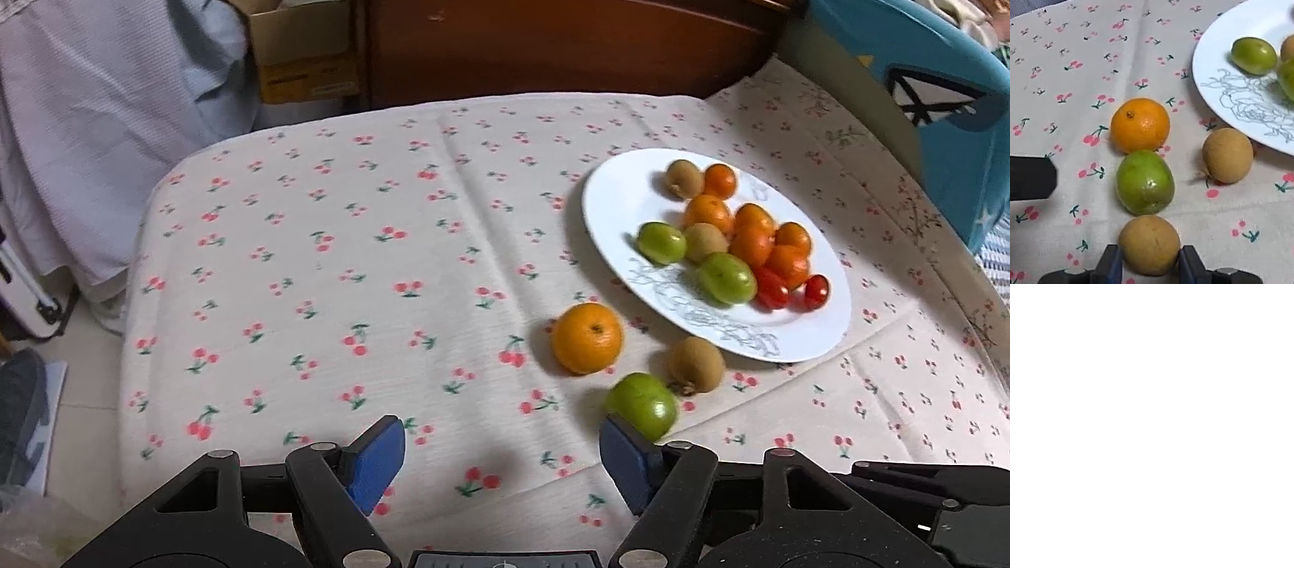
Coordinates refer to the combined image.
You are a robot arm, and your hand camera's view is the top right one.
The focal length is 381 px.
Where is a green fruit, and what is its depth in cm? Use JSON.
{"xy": [1146, 180], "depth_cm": 18.1}
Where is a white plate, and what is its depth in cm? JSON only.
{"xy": [1254, 107], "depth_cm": 21.0}
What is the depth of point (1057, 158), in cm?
24.5
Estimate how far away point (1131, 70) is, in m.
0.288
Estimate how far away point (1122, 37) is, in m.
0.330
